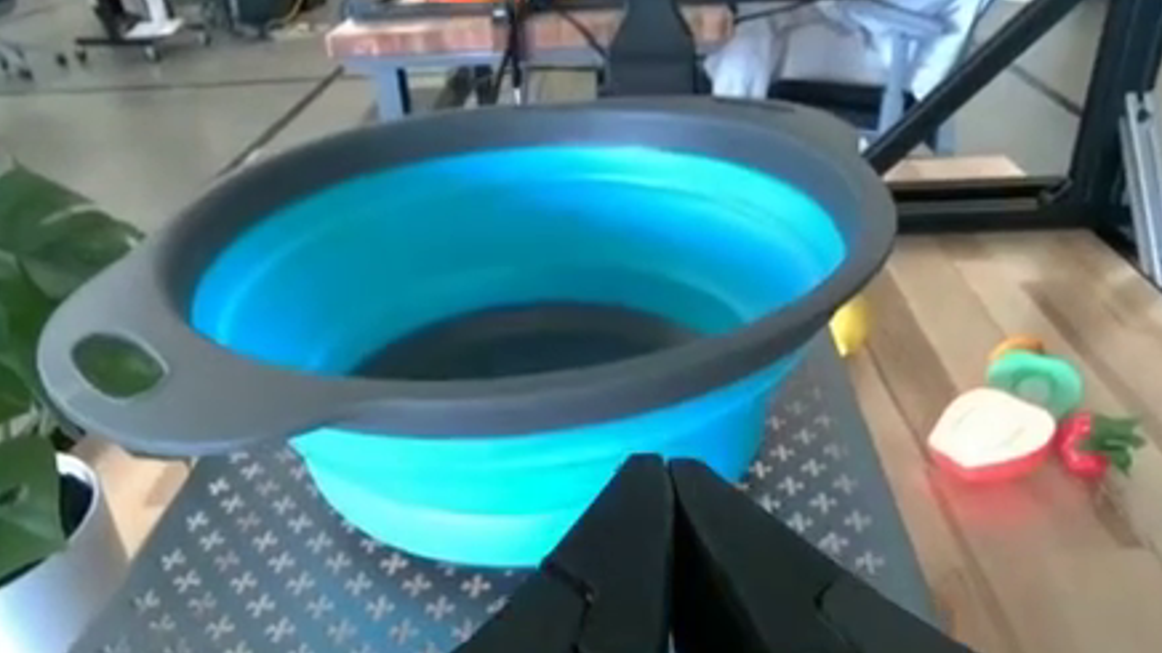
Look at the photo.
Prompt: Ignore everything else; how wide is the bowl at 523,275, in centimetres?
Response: The bowl at 523,275: about 17.2 centimetres.

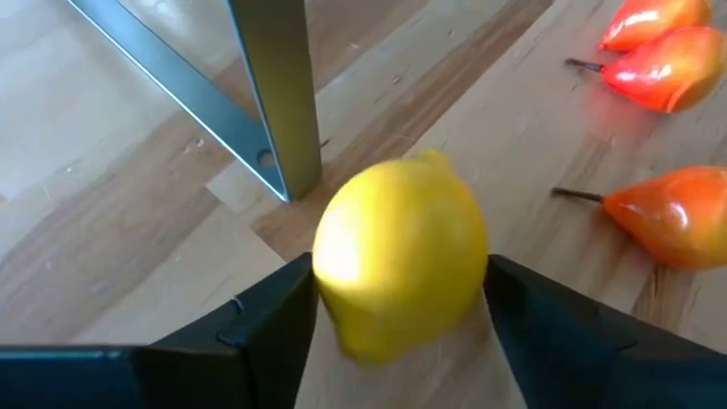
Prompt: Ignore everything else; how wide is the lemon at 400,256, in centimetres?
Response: The lemon at 400,256: about 4.3 centimetres.

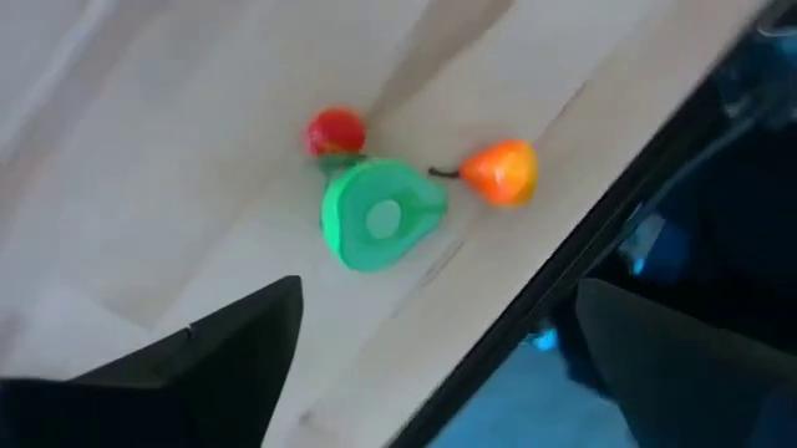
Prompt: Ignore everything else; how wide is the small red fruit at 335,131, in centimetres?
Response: The small red fruit at 335,131: about 2.9 centimetres.

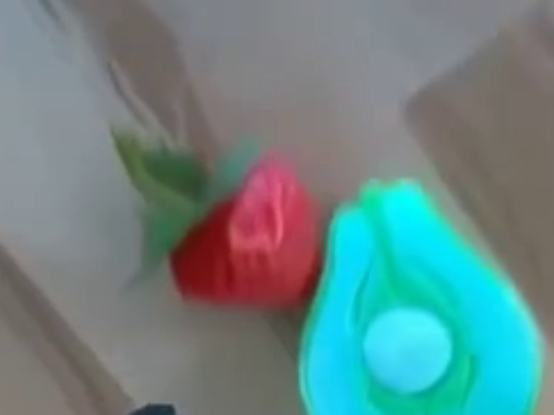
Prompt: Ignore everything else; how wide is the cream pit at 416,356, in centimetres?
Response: The cream pit at 416,356: about 1.7 centimetres.

